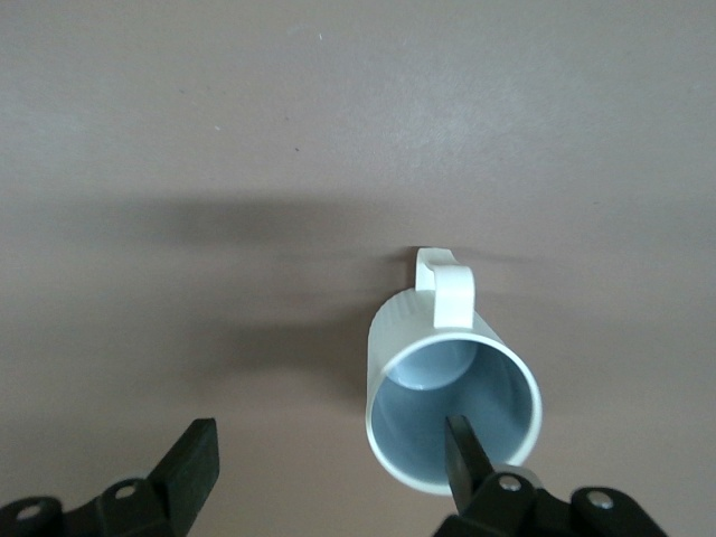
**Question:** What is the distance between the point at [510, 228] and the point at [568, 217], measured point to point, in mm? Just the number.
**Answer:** 36

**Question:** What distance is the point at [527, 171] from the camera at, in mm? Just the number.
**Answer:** 260

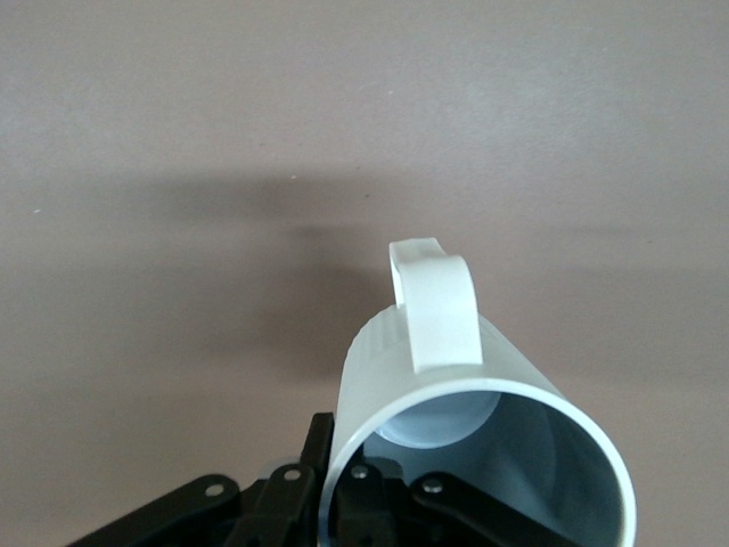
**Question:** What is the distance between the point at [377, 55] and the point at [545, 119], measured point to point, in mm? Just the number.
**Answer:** 109

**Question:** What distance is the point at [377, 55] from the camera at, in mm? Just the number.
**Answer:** 263

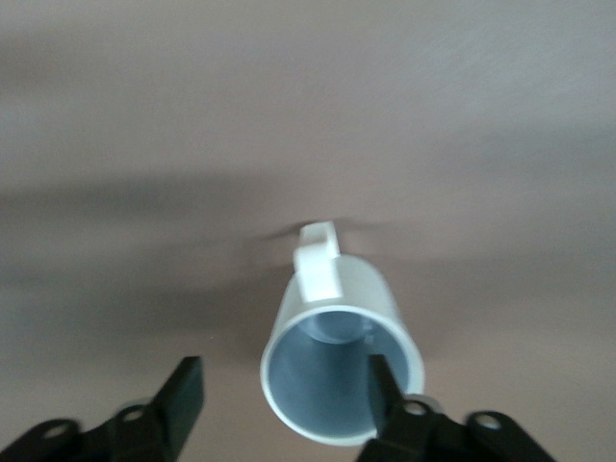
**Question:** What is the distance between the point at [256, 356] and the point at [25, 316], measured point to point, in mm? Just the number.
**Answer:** 195

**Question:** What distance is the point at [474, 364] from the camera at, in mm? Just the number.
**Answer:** 288

